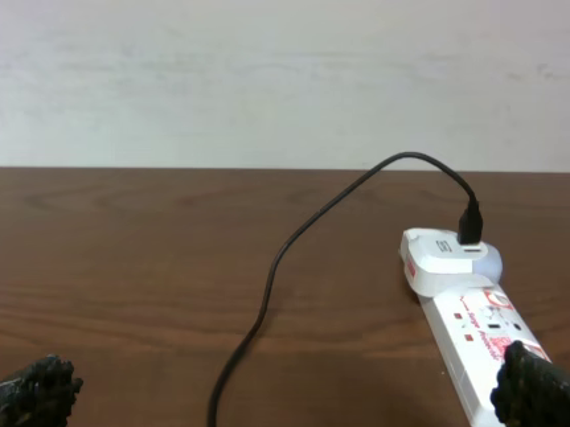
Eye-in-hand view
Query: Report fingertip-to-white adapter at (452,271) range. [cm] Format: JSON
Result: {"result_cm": 25.4}
